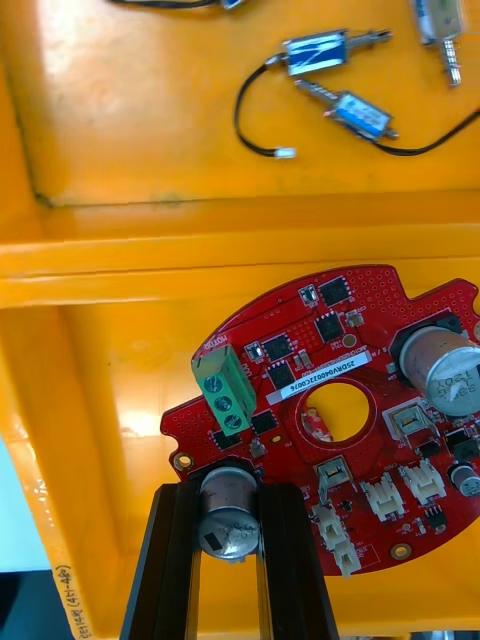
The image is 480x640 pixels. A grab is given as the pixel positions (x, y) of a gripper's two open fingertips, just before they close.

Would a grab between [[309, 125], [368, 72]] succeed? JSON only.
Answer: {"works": true}

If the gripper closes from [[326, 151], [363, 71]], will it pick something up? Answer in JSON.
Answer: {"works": true}

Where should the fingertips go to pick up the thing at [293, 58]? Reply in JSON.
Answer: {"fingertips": [[321, 140], [366, 75]]}

